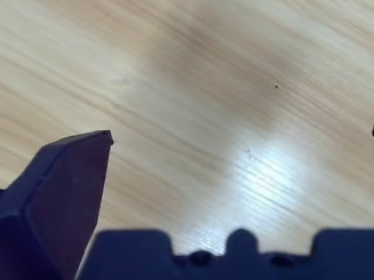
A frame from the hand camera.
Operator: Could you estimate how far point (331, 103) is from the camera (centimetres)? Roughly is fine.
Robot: 26 cm
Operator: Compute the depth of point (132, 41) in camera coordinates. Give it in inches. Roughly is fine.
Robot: 11 in
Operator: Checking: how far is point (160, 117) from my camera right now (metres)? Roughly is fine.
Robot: 0.28 m
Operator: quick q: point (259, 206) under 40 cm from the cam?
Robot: Yes
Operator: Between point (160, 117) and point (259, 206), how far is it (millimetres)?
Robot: 108 mm
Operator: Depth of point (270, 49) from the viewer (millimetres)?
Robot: 268 mm
